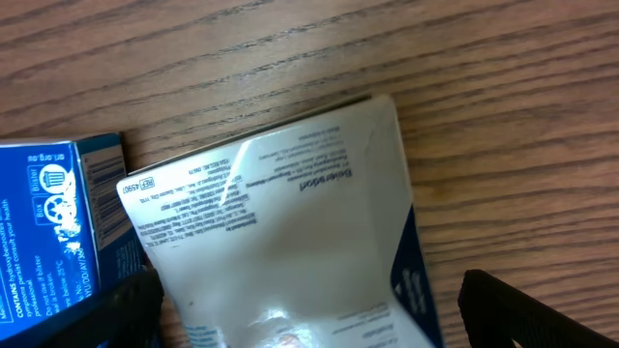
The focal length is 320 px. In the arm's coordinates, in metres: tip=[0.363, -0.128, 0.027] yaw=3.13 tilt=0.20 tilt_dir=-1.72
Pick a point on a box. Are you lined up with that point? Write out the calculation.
Box: pixel (70, 245)
Going straight down, the gripper lands at: (306, 287)
Error right in the picture ≈ -0.074 m
Error up in the picture ≈ 0.011 m
Picture right, in the arm's axes = (cos(yaw), sin(yaw)) = (cos(3.13), sin(3.13)) = (-1.000, 0.012)
Picture up, in the arm's axes = (-sin(yaw), cos(yaw)) = (-0.012, -1.000)
Move = error right * picture right + error up * picture up = -0.074 * (-1.000, 0.012) + 0.011 * (-0.012, -1.000) = (0.074, -0.012) m
Goal = tip + move = (0.363, -0.128) + (0.074, -0.012) = (0.437, -0.140) m
Length of the move = sqrt(0.074^2 + (-0.012)^2) = 0.075 m
Lined up (within 0.02 m)? 0.075 >= 0.02, so no
